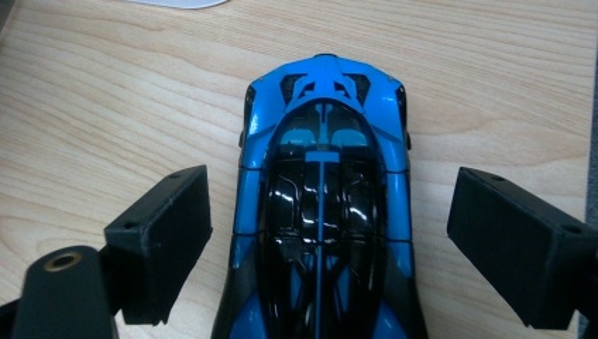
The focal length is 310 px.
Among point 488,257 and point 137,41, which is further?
point 137,41

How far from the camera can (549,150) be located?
0.135 metres

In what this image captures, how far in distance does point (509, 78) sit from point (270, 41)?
0.125m

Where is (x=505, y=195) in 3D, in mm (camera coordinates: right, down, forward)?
(51, 7, 75)

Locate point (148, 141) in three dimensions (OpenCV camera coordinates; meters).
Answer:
(-0.075, -0.014, 0.154)

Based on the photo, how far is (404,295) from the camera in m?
0.081

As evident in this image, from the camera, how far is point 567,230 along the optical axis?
6.1 centimetres

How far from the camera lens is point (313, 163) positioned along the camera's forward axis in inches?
3.63

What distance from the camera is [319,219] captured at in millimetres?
86

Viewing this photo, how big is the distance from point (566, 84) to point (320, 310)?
0.523ft

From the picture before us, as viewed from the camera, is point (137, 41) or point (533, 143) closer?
point (533, 143)

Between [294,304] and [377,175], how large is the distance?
4.5 centimetres

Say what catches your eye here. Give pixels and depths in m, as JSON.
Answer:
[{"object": "blue toy car", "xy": [320, 212], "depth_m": 0.087}]

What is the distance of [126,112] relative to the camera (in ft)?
0.532

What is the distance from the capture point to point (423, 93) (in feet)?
0.494

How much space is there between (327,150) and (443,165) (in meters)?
0.065

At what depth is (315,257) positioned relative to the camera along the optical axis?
83 mm

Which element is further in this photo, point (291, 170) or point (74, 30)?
point (74, 30)
